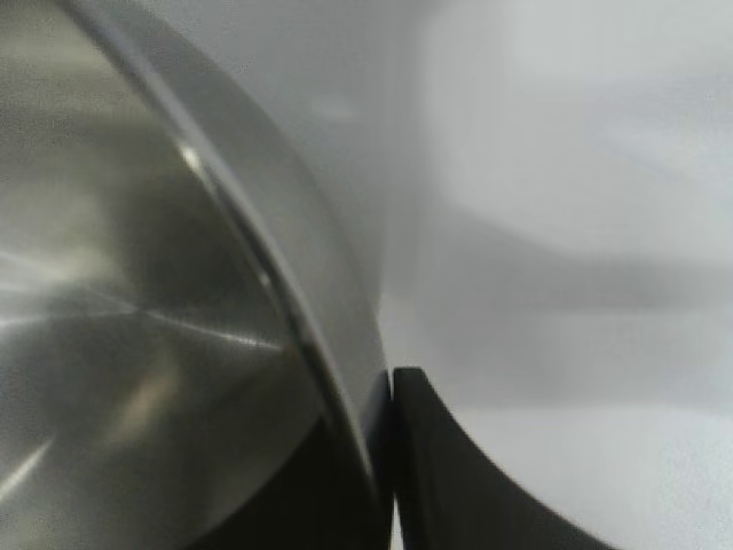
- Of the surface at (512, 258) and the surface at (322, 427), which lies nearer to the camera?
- the surface at (322, 427)
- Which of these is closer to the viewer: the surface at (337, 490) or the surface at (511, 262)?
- the surface at (337, 490)
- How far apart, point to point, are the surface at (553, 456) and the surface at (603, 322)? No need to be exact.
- 3cm
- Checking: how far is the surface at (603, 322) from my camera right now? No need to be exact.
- 13cm
